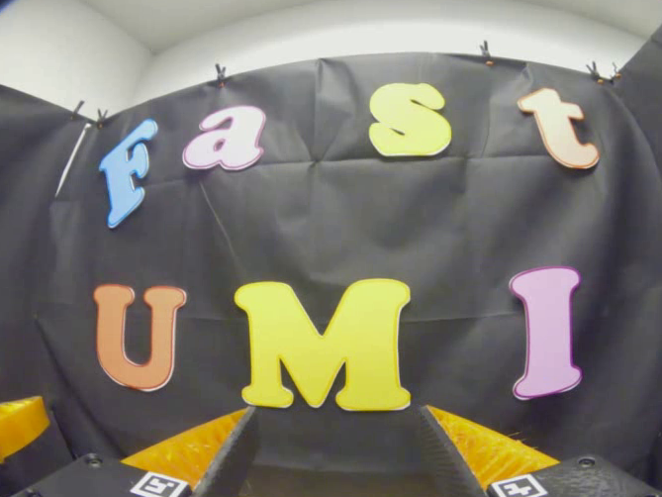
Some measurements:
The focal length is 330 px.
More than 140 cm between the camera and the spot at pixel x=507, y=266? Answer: No.
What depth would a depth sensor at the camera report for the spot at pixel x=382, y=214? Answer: 65.8 cm.
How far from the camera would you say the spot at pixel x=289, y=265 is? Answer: 66.4 cm.
